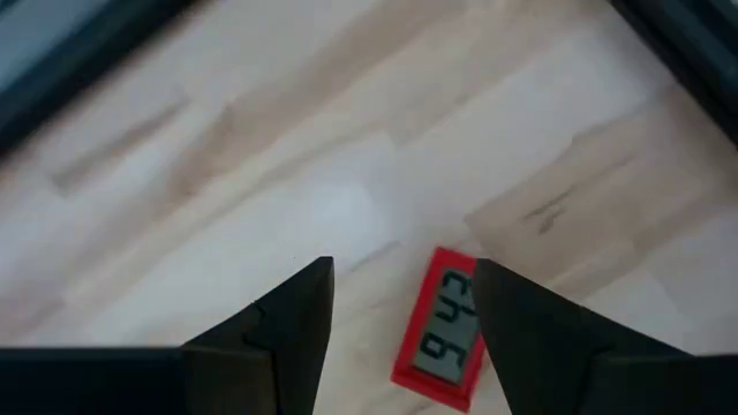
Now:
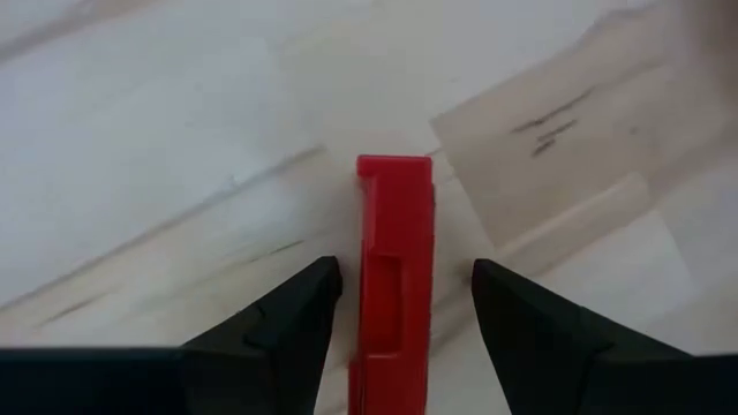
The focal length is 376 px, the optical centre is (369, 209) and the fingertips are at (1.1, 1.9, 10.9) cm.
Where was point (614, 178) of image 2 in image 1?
[604, 244]
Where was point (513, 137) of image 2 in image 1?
[522, 223]
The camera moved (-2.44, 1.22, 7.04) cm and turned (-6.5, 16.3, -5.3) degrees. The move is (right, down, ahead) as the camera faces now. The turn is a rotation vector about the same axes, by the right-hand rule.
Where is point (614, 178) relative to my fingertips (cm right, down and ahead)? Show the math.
Match in image 1: (604, 244)
Lens distortion: small
With the camera's turn undone = (604, 244) rotated by (6.5, -16.3, 5.3) degrees = (472, 214)
Parallax in x = 472 - 614 = -142 px
Pixels from centre = 472 - 369 = 103 px
Depth = (focal length · move right - pixels from centre · move ahead) / parallax = (376 · (-2.44) - 103 · 7.04) / (-142) = (-917.44 - 725.12) / (-142) = -1642.56 / (-142) = 11.6 cm
Right of the camera = (x - centre x) · depth / focal length = (614 - 369) · 11.6 / 376 = 7.6 cm
Down from the camera = (y - centre y) · depth / focal length = (178 - 209) · 11.6 / 376 = -1.0 cm
From the fingertips = (right, down, depth) - fingertips = (7.6, -1.0, 11.6) - (1.1, 1.9, 10.9) = (6.5, -2.9, 0.7) cm
Between the fingers? no
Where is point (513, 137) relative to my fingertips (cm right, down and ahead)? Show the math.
Match in image 1: (522, 223)
Lens distortion: small
With the camera's turn undone = (522, 223) rotated by (6.5, -16.3, 5.3) degrees = (408, 189)
Parallax in x = 408 - 513 = -105 px
Pixels from centre = 408 - 369 = 39 px
Depth = (focal length · move right - pixels from centre · move ahead) / parallax = (376 · (-2.44) - 39 · 7.04) / (-105) = (-917.44 - 274.56) / (-105) = -1192 / (-105) = 11.4 cm
Right of the camera = (x - centre x) · depth / focal length = (513 - 369) · 11.4 / 376 = 4.4 cm
Down from the camera = (y - centre y) · depth / focal length = (137 - 209) · 11.4 / 376 = -2.2 cm
From the fingertips = (right, down, depth) - fingertips = (4.4, -2.2, 11.4) - (1.1, 1.9, 10.9) = (3.3, -4.1, 0.5) cm
Between the fingers? no
